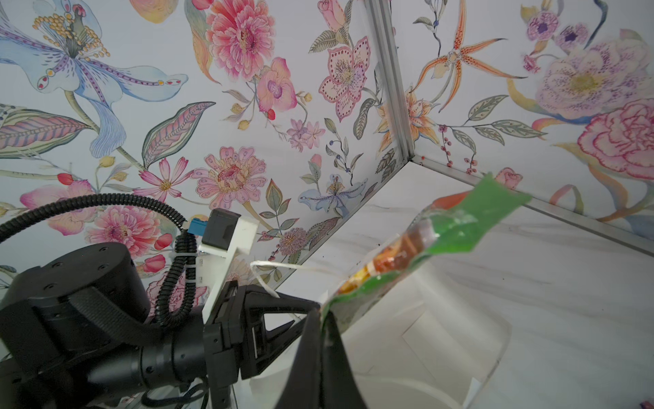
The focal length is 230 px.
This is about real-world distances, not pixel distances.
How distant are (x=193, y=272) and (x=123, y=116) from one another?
0.313 meters

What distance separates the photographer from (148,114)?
1.272ft

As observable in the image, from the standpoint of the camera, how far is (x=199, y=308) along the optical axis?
8.97 inches

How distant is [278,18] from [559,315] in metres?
0.671

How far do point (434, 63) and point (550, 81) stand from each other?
206 mm

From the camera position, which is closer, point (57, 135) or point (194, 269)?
point (194, 269)

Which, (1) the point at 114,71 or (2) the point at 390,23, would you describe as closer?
(1) the point at 114,71

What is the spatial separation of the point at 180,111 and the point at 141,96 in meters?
0.057

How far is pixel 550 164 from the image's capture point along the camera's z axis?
445mm

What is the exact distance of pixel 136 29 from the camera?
342 millimetres

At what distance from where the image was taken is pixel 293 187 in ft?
1.961

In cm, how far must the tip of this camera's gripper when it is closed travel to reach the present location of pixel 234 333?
12.8

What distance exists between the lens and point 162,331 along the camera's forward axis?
0.652 feet

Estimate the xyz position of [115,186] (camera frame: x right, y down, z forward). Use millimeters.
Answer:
(-357, -11, 403)

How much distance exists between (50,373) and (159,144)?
338 mm

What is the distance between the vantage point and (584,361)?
0.322 m

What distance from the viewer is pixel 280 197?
1.931ft

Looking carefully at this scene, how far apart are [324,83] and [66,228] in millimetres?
550

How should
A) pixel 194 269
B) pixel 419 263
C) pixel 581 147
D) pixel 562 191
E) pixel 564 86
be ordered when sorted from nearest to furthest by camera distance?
pixel 419 263 < pixel 194 269 < pixel 564 86 < pixel 581 147 < pixel 562 191

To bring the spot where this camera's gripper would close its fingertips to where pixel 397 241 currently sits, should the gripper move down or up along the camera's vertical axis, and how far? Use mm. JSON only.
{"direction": "up", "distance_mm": 33}

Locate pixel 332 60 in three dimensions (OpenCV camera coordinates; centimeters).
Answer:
(3.2, -28.2, 51.8)

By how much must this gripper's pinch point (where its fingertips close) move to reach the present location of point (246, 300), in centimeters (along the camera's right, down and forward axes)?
(-6.8, 4.5, 12.4)

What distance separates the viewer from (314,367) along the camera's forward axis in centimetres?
6.5

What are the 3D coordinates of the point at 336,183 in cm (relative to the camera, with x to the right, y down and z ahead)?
(5.2, -2.7, 66.9)

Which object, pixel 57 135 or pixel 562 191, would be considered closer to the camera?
pixel 57 135

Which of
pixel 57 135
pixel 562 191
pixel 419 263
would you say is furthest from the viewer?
pixel 562 191

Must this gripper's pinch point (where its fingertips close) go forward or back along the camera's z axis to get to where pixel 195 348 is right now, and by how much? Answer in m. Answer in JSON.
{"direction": "forward", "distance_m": 0.103}
